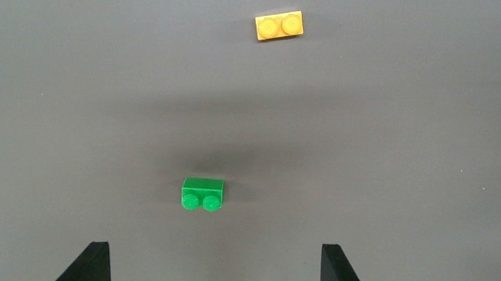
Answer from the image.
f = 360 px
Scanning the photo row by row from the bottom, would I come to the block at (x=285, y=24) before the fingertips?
no

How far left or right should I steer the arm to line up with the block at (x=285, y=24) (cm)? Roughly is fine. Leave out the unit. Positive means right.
+7

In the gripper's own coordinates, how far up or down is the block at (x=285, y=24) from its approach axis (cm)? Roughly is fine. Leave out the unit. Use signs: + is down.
-16

